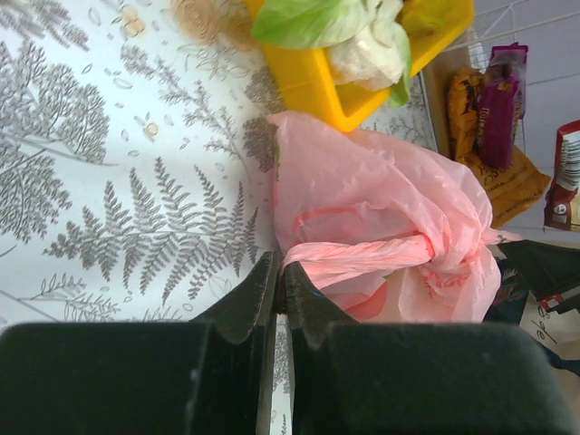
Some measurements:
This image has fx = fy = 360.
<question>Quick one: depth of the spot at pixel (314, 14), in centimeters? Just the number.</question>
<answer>23.5</answer>
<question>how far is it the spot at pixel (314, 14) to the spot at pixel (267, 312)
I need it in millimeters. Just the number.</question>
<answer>218</answer>
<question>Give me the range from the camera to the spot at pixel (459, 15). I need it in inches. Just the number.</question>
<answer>18.7</answer>
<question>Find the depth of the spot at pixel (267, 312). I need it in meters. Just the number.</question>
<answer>0.091</answer>
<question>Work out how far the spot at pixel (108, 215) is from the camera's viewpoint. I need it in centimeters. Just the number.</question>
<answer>22.0</answer>
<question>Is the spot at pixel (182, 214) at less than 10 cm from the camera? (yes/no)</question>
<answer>No.</answer>
